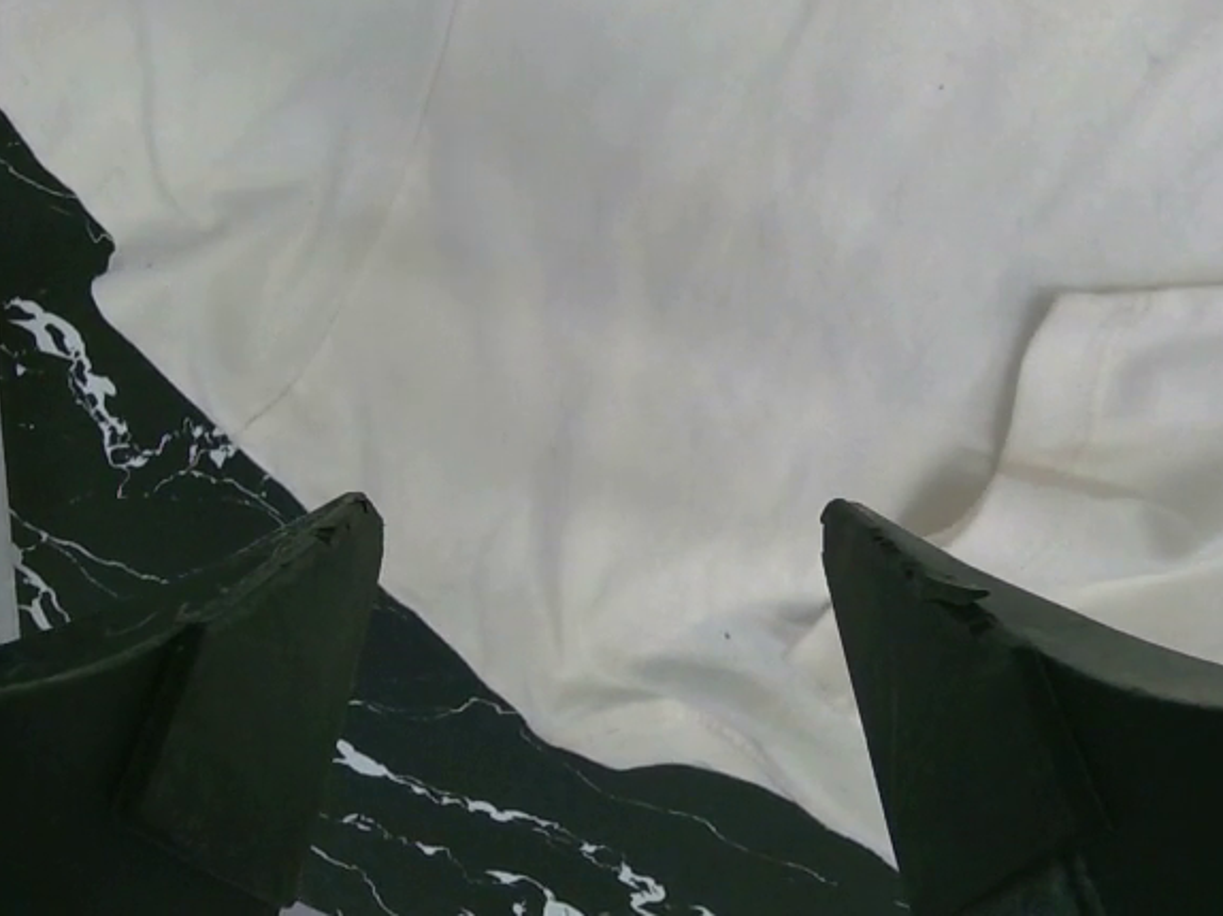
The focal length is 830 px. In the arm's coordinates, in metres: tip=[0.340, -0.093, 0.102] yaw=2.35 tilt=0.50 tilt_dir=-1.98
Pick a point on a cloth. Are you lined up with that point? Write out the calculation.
Cloth: at (618, 233)
Where the gripper would land: (673, 361)
Offset right in the image ≈ -0.015 m
Offset up in the image ≈ 0.035 m
Image right, in the arm's axes = (cos(yaw), sin(yaw)) = (cos(2.35), sin(2.35)) = (-0.703, 0.711)
Image up, in the arm's axes = (-sin(yaw), cos(yaw)) = (-0.711, -0.703)
Move = offset right × image right + offset up × image up = -0.015 × (-0.703, 0.711) + 0.035 × (-0.711, -0.703) = (-0.014, -0.035) m
Goal = tip + move = (0.340, -0.093) + (-0.014, -0.035) = (0.326, -0.128) m
Length of the move = √((-0.014)² + (-0.035)²) = 0.038 m
Lined up (within 0.02 m)? 0.038 ≥ 0.02, so no
